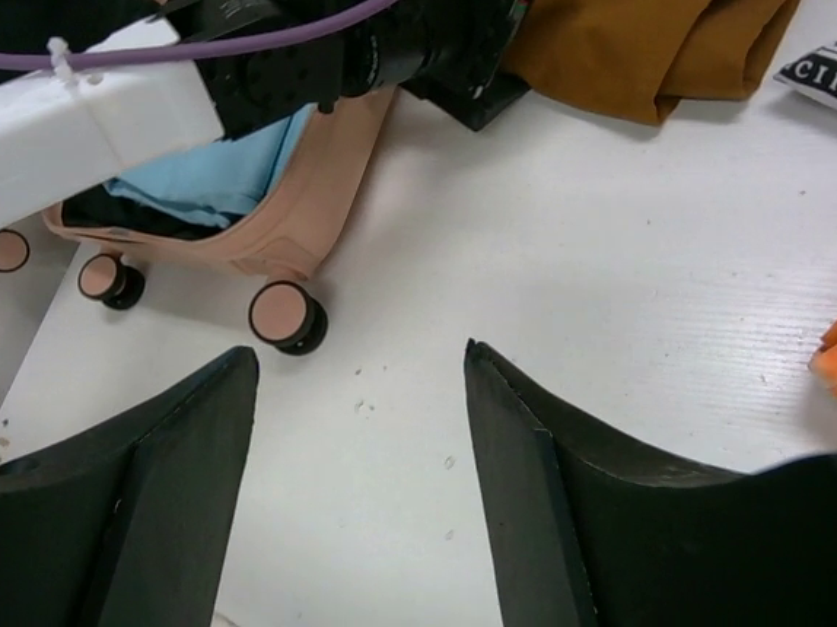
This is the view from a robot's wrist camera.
- how far is the orange cloth at <680, 13> away from the gripper tips
A rough figure will do.
- roughly 36 cm
